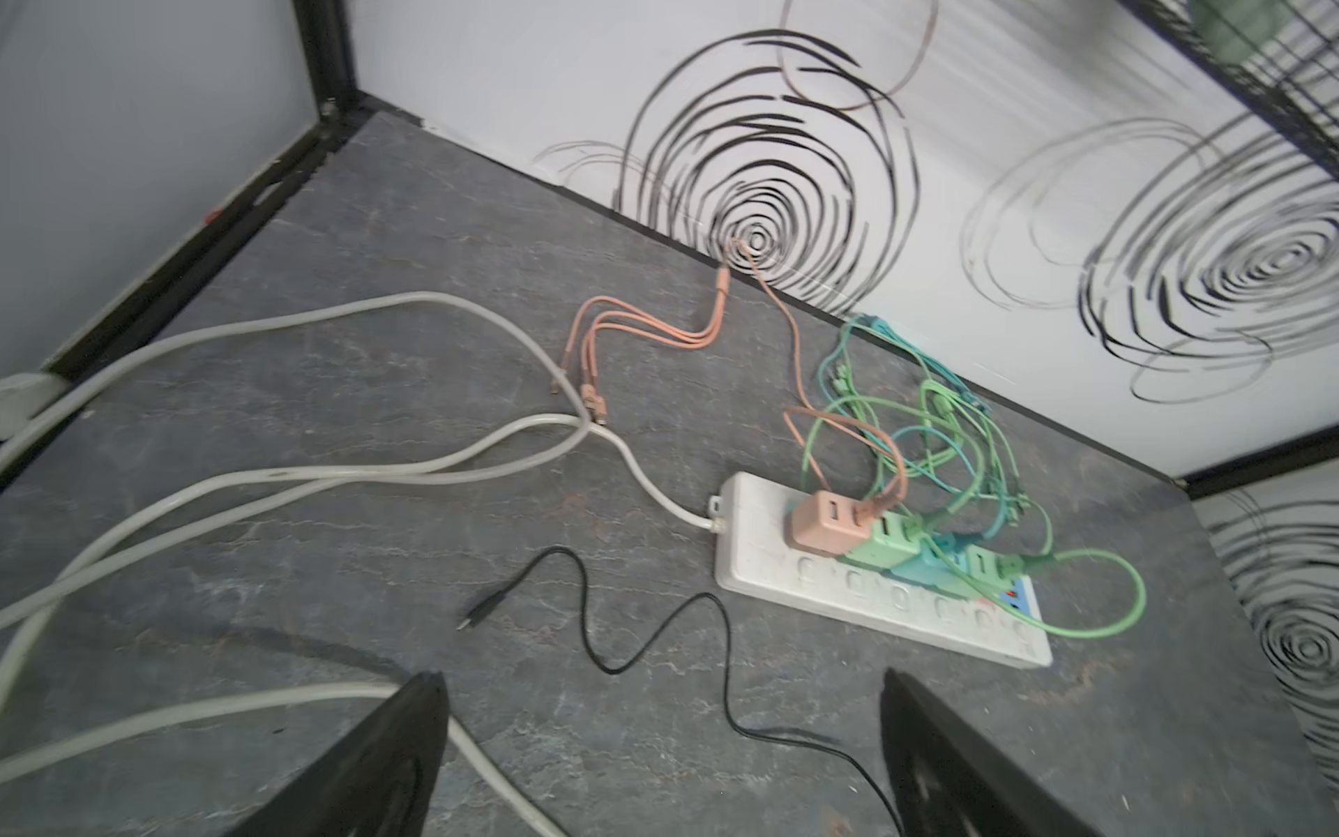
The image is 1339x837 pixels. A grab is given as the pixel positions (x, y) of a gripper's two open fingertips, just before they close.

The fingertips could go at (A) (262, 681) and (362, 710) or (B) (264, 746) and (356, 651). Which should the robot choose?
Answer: B

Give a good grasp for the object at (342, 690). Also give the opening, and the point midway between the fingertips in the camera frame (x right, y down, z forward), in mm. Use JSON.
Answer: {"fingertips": [[311, 730], [324, 660]], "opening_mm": 28, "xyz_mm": [-170, 122, 227]}

